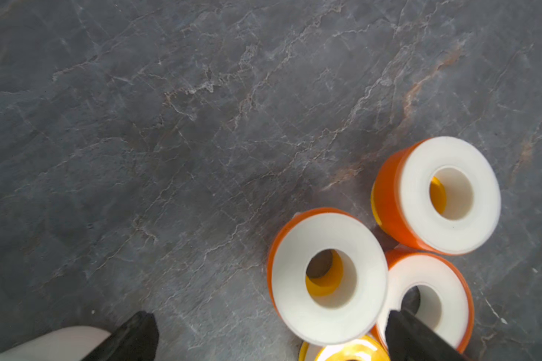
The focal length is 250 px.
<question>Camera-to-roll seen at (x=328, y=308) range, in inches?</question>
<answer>About 5.5 inches.</answer>
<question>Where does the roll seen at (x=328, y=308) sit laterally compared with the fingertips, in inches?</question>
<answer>Right 1.3 inches.</answer>
